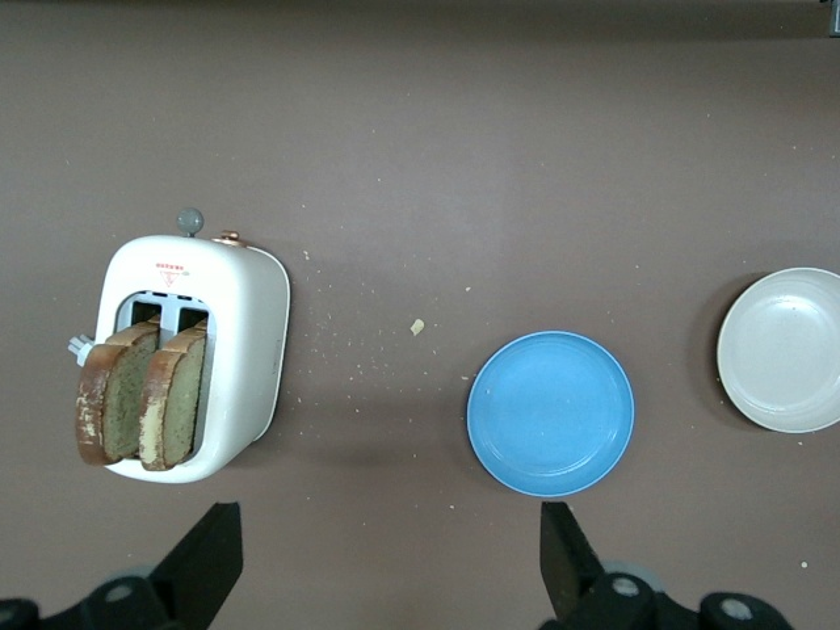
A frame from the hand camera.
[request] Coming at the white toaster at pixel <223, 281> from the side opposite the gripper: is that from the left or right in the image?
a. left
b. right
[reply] a.
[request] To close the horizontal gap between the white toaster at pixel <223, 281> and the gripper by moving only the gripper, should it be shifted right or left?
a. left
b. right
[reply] a.
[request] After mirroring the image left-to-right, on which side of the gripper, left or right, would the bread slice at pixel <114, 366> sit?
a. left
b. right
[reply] b.
